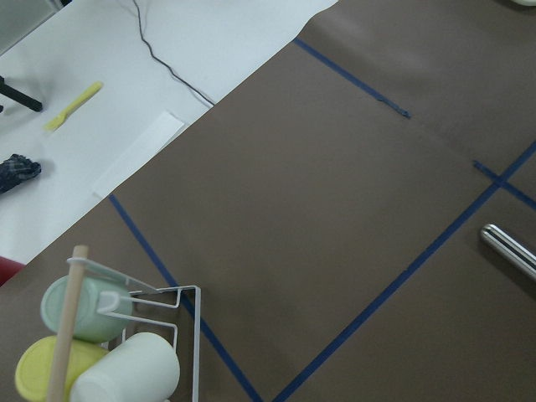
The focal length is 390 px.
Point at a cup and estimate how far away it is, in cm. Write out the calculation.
Pixel: (140, 372)
Edges: (90, 367), (179, 367)
Apparent size = 179 - 90 = 89 px
Actual size ≈ 9.0 cm
Distance from the camera = focal length · actual size / apparent size = 390 · 9.0 / 89 = 39.4 cm
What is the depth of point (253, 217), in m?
0.554
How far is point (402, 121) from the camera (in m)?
0.562
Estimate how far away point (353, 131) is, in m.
0.574
